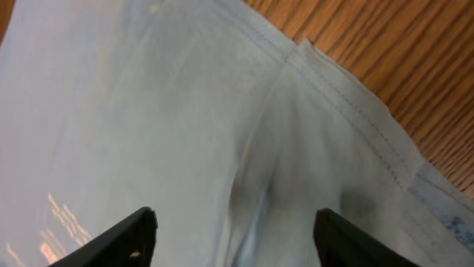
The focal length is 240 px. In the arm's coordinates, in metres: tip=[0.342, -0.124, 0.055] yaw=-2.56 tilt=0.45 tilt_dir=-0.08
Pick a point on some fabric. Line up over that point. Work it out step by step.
Fabric: pixel (198, 119)
Spot straight below the gripper: (270, 172)
Error right in the image ≈ -0.053 m
Error up in the image ≈ 0.031 m
Image right, in the arm's axes = (cos(yaw), sin(yaw)) = (cos(-2.56), sin(-2.56)) = (-0.836, -0.549)
Image up, in the arm's axes = (-sin(yaw), cos(yaw)) = (0.549, -0.836)
Move = error right × image right + error up × image up = -0.053 × (-0.836, -0.549) + 0.031 × (0.549, -0.836) = (0.061, 0.003) m
New position = tip + move = (0.342, -0.124) + (0.061, 0.003) = (0.403, -0.121) m
Length of the move = √(0.061² + 0.003²) = 0.061 m
Lined up already (within 0.02 m)? 0.061 ≥ 0.02, so no
